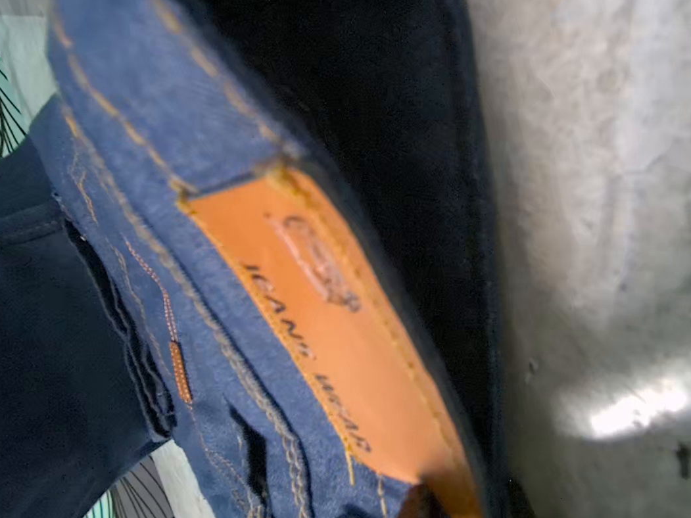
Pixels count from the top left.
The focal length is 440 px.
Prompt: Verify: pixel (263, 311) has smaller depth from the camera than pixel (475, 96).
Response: no

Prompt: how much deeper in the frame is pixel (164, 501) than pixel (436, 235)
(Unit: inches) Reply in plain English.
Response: Approximately 27 inches.

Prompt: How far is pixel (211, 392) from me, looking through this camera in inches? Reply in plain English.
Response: Estimated at 7 inches.

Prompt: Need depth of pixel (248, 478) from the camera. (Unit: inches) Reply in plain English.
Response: Somewhere near 7 inches.

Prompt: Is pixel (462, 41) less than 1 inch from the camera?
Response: no

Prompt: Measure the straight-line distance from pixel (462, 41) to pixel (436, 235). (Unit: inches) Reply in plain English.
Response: Roughly 1 inch.

